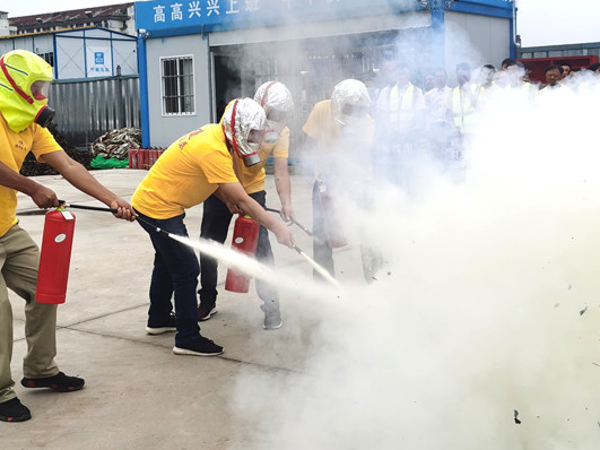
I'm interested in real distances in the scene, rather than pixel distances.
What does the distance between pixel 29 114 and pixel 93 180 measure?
1.77 ft

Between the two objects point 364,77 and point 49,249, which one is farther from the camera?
point 364,77

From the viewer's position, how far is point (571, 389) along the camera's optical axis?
7.83 ft

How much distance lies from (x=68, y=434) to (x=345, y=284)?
1.70 metres

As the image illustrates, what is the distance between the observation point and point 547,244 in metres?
2.44

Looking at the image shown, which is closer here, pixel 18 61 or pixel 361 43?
pixel 18 61

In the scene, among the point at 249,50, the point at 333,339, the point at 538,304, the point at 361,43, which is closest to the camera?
the point at 538,304

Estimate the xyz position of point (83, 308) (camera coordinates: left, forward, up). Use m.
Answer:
(1.54, 5.57, -0.59)

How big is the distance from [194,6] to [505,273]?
12848 millimetres

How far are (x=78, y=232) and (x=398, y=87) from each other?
14.9 ft

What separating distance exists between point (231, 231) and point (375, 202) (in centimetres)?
518

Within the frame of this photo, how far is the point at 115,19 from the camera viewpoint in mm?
45771

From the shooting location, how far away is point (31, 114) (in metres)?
3.73

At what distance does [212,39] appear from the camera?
14.3 m

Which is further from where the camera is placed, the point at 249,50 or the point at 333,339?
the point at 249,50

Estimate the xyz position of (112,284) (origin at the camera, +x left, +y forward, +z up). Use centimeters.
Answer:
(150, 625, -47)

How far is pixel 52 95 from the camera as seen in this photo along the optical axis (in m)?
20.7

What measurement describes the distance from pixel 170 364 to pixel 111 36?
23931 mm

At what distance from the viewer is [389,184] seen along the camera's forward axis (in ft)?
12.8

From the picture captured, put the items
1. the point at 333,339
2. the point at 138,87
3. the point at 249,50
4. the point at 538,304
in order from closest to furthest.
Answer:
the point at 538,304
the point at 333,339
the point at 249,50
the point at 138,87

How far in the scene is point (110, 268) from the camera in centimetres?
683

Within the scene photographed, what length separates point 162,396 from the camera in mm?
3812

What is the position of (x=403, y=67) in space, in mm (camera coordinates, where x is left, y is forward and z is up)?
(-848, 6118, 1284)
